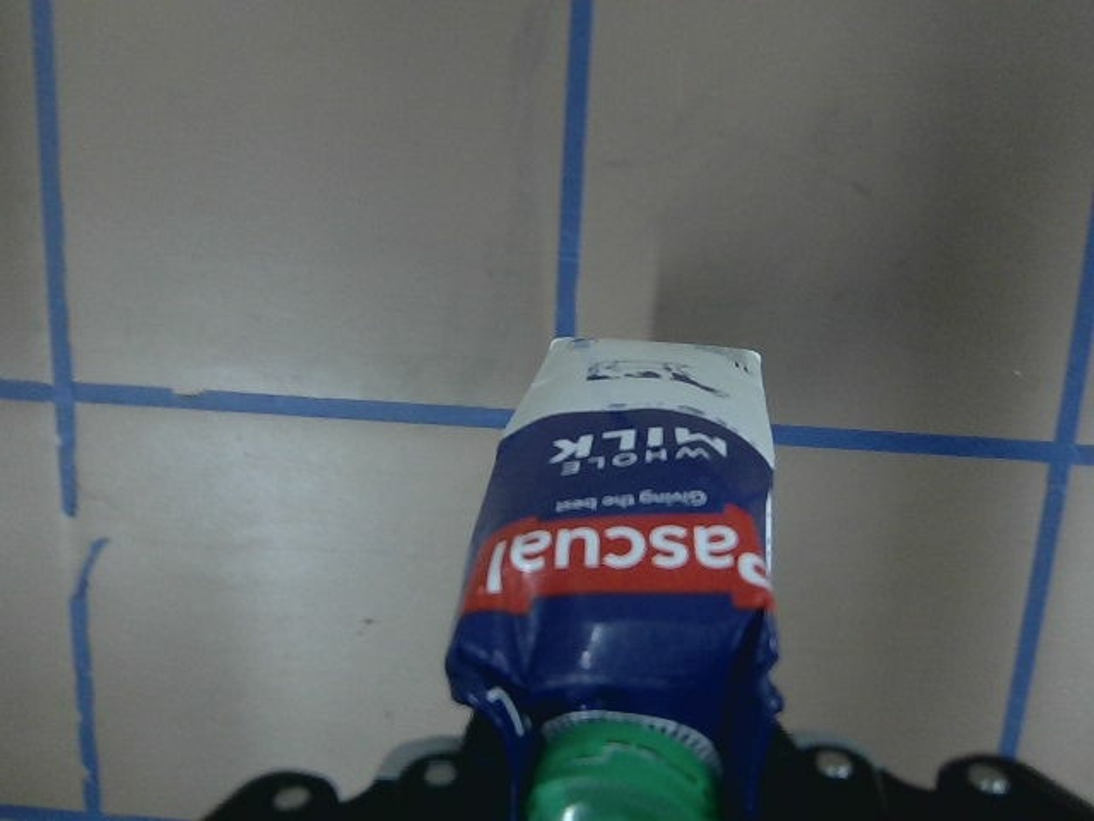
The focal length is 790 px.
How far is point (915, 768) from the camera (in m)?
0.412
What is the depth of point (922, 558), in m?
0.389
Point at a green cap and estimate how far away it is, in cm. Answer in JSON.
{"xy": [602, 770], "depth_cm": 11.8}
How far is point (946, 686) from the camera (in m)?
0.402
